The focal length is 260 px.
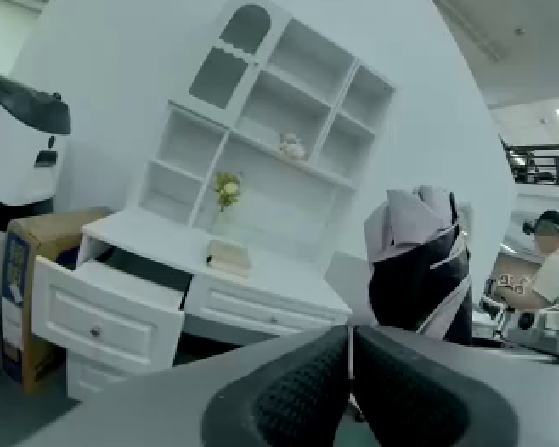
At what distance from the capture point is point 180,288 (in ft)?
3.216

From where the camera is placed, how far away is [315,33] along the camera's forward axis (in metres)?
1.213

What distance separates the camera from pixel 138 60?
1.232m

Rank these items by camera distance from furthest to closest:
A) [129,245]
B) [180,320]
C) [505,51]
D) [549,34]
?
1. [505,51]
2. [549,34]
3. [129,245]
4. [180,320]

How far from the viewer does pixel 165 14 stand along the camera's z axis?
118.8cm

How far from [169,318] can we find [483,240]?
338.3 cm

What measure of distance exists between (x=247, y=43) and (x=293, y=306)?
4.075ft

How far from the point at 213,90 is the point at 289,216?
2.922ft

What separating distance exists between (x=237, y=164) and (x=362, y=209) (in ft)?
3.224

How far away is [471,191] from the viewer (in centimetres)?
228.0

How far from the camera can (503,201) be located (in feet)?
8.407

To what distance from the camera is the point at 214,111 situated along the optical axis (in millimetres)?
1173

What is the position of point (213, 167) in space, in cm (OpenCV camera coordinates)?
(-32.8, -26.8, 126.4)

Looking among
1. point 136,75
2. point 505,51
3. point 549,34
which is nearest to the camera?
point 136,75

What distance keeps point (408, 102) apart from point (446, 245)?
210.9 cm

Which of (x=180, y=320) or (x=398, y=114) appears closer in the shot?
(x=180, y=320)

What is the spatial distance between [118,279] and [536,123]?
5.444 m

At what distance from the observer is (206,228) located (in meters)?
1.539

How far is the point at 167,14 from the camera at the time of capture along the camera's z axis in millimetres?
1191

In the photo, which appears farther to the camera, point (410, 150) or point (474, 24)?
point (474, 24)

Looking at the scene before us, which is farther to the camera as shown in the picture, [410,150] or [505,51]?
[505,51]

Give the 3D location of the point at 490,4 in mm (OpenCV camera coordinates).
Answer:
(2533, -2908, 1889)

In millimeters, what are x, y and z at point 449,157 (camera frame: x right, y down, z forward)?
(1616, -644, 2054)
